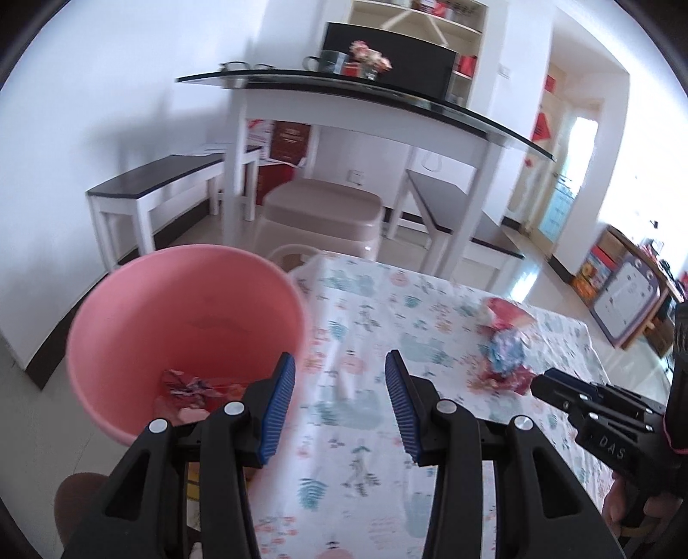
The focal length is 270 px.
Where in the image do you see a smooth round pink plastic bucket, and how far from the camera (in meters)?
(129,336), 0.222 meters

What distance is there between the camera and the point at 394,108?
452 millimetres

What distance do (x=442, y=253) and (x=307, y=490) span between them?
0.694 meters

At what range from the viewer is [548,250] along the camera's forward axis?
91.40 inches

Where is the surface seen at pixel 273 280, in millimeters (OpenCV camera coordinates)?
(-68, -12, 257)

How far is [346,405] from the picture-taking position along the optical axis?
0.198 metres

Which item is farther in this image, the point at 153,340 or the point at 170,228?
the point at 170,228

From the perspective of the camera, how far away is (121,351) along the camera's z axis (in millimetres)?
205

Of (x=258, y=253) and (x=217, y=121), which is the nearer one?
(x=258, y=253)

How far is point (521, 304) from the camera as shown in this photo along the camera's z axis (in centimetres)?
35.5

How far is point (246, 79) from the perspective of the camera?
0.377 metres

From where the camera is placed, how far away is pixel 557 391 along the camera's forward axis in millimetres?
131

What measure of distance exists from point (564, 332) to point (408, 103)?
0.532 metres

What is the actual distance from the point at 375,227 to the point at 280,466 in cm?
50.6

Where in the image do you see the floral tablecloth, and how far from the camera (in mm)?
(366, 310), 295 mm

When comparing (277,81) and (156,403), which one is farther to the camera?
(277,81)

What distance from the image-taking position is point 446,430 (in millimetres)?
68

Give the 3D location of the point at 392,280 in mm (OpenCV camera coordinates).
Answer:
(66, -15, 341)

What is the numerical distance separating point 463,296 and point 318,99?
0.483m
